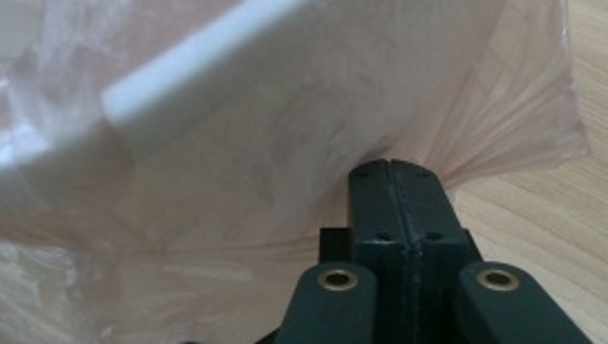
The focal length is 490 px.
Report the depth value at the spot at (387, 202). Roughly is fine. From the lens, the spot at (387, 202) is about 4 inches away.
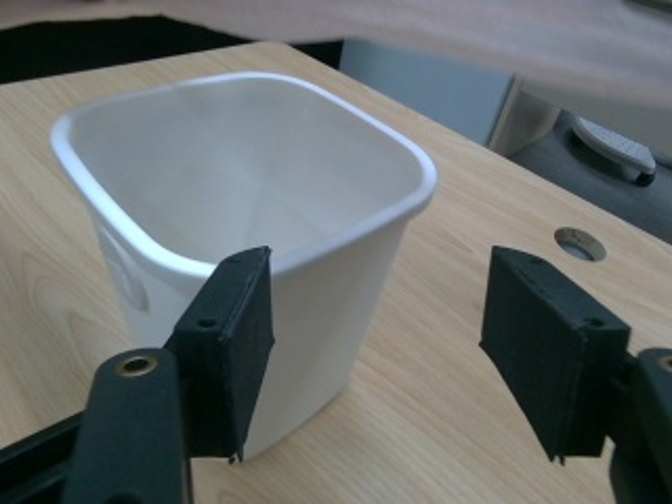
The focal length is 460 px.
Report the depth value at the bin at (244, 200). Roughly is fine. From the lens, the bin at (244, 200) is about 10 inches away.
